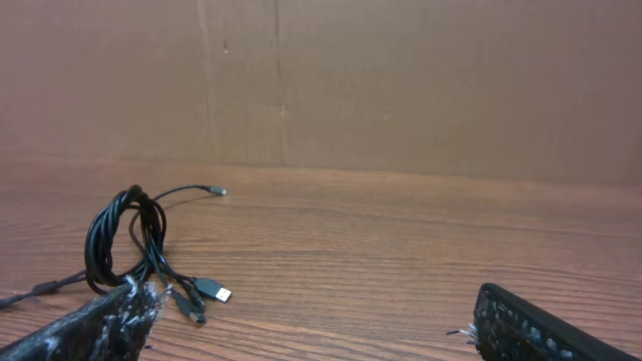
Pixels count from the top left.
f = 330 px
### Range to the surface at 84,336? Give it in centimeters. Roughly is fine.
Roughly 7 cm.

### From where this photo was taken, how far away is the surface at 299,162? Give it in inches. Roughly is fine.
It's roughly 25 in from the lens.

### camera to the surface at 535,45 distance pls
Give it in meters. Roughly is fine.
Maybe 0.49 m.

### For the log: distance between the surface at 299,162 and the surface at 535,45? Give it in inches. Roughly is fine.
The distance is about 17 in.

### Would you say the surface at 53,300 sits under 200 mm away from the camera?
nope

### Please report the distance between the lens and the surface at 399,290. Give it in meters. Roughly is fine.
Maybe 0.34 m.

